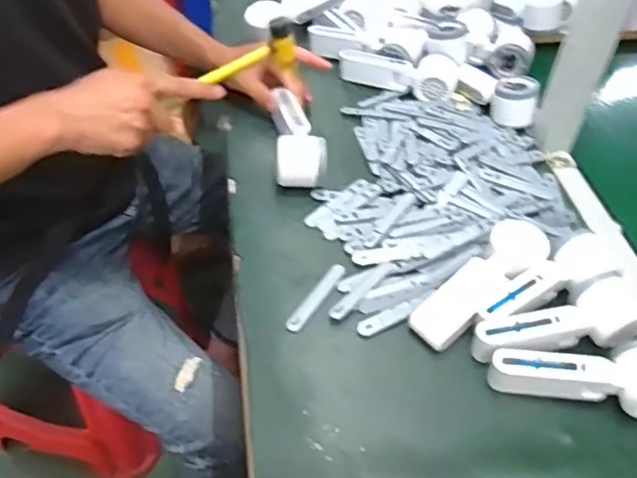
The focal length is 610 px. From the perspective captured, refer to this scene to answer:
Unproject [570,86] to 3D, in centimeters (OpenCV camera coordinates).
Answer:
(30.9, -18.7, 73.3)

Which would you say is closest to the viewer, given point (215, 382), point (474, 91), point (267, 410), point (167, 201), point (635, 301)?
point (267, 410)

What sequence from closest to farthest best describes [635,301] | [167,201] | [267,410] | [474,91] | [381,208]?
[267,410] < [635,301] < [381,208] < [474,91] < [167,201]

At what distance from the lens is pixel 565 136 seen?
0.768 m

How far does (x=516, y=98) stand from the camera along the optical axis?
2.656 feet

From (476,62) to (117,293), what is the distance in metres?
0.615

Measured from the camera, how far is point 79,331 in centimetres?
76.6

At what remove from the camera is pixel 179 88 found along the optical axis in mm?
666

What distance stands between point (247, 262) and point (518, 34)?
57.8 cm

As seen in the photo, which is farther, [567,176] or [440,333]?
[567,176]

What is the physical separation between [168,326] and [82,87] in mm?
347

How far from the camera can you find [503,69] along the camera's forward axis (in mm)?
903

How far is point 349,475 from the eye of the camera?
0.501m

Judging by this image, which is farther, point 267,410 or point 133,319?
point 133,319

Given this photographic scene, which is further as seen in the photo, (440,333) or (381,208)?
(381,208)

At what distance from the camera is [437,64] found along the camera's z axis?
0.866 metres

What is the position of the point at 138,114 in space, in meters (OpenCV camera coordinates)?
(-0.185, -0.128, 0.625)

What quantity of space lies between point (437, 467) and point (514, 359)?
0.116 m

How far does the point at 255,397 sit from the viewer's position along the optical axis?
539 mm

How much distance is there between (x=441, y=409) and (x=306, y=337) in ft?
0.460

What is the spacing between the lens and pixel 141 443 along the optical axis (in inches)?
47.92

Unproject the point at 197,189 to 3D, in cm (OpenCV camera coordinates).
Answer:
(-20.5, -8.4, 103.1)

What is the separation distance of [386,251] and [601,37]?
0.350m
